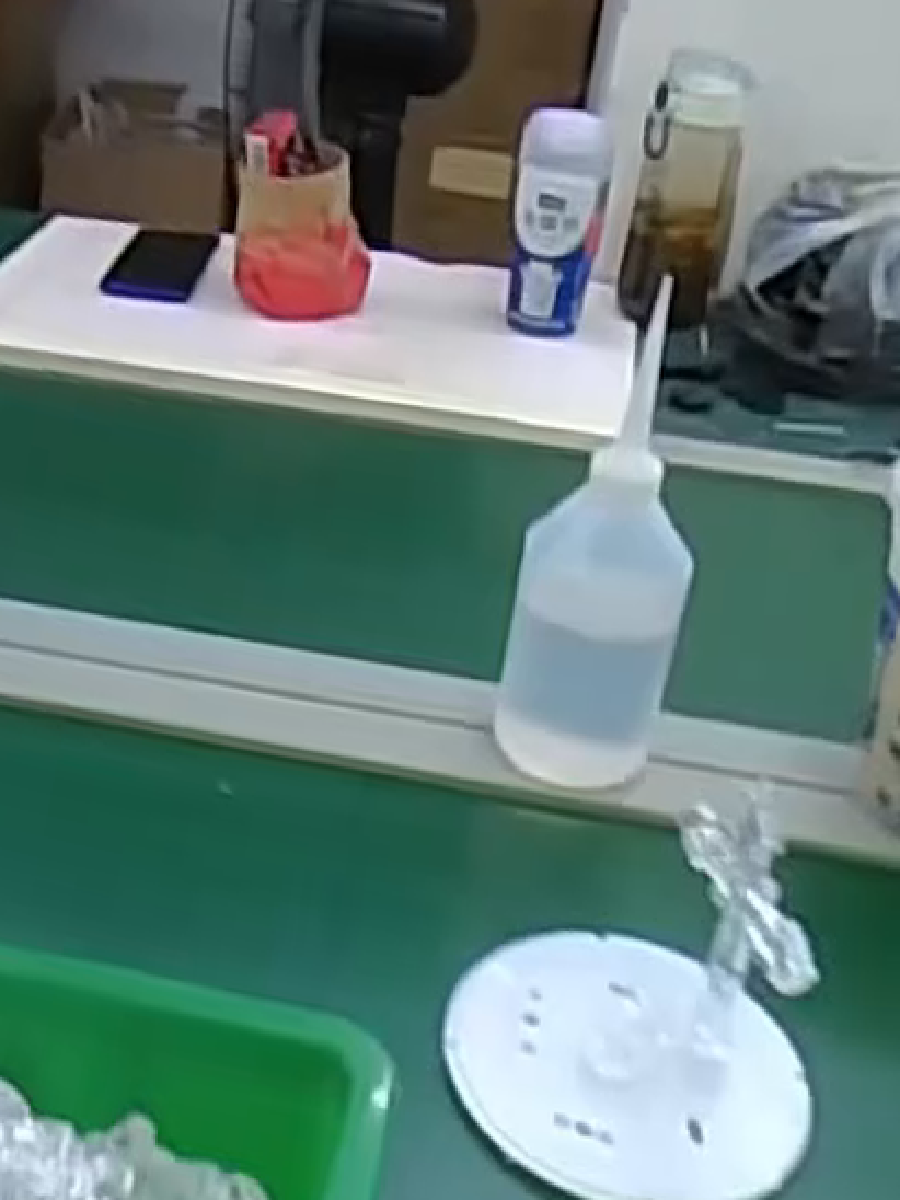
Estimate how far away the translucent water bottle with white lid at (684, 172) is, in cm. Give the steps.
Edges: (718, 54), (674, 327)
Actual size: about 21.3 cm
Apparent size = sqrt((718 - 674)^2 + (327 - 54)^2) = 277 px
Focal length: about 1580 px
Distance = focal length * actual size / apparent size = 1580 * 21.3 / 277 = 121.5 cm
